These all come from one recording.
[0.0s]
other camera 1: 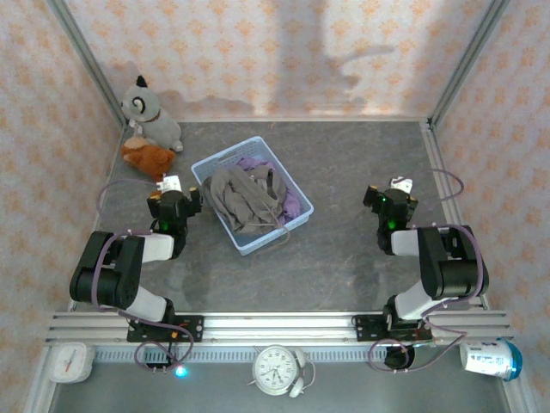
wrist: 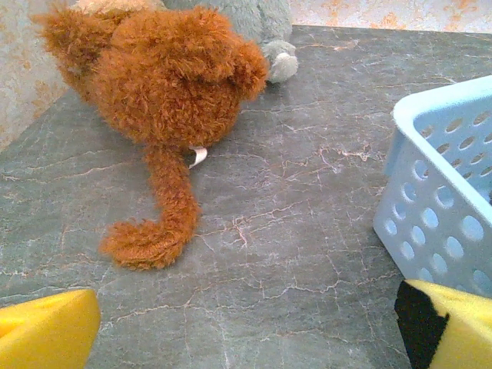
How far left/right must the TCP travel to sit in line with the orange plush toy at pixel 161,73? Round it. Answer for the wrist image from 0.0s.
left by 5 cm
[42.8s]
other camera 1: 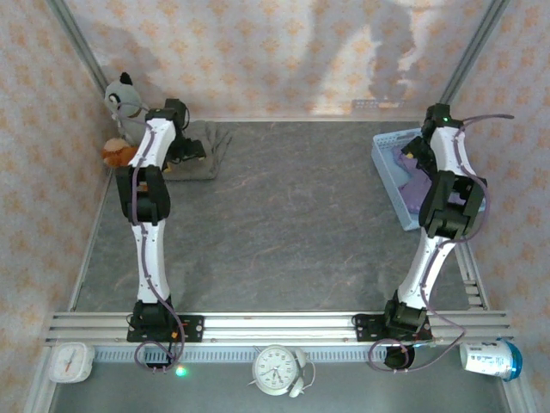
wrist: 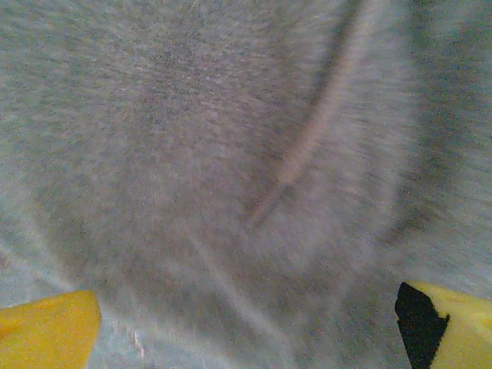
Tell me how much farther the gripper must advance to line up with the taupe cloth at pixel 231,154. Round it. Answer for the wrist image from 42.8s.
5 cm
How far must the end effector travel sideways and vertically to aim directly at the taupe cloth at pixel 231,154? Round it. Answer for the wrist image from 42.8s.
left by 1 cm, up by 3 cm
